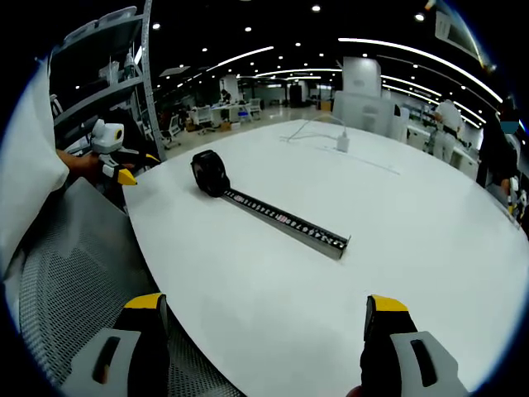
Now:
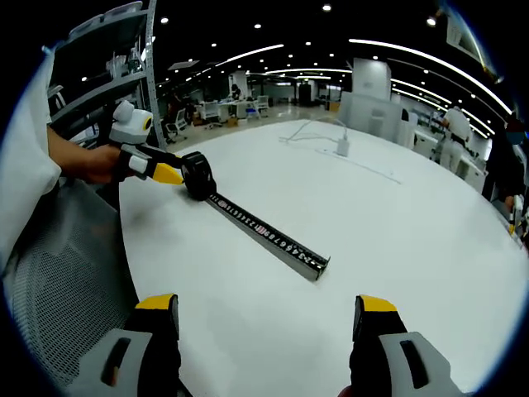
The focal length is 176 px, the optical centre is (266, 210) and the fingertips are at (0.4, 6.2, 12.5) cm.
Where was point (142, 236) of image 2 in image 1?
[159, 233]
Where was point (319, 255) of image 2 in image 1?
[339, 235]
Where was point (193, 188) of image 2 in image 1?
[207, 185]
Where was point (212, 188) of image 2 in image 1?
[226, 185]
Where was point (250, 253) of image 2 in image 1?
[272, 240]
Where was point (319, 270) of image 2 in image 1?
[342, 248]
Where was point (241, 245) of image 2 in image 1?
[263, 233]
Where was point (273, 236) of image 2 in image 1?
[294, 223]
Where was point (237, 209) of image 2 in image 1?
[255, 202]
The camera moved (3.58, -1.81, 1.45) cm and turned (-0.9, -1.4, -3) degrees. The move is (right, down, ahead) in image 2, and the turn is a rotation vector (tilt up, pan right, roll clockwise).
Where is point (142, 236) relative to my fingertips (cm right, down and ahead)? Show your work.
In image 1: (159, 233)
Lens distortion: too large to triangulate
Depth by eye ≈ 24.5 cm
Right of the camera ≈ -21.3 cm
Down from the camera ≈ 4.6 cm
From the fingertips = (right, down, depth) - fingertips = (-21.3, 4.6, 24.5) - (0.4, 6.2, 12.5) = (-21.7, -1.6, 12.0) cm
Between the fingers? no
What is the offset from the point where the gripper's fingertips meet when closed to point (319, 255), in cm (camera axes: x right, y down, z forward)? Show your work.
In image 1: (339, 235)
Lens distortion: too large to triangulate
Depth by eye ≈ 19.7 cm
Right of the camera ≈ 6.3 cm
Down from the camera ≈ 5.3 cm
From the fingertips = (right, down, depth) - fingertips = (6.3, 5.3, 19.7) - (0.4, 6.2, 12.5) = (5.9, -0.9, 7.2) cm
Between the fingers? no
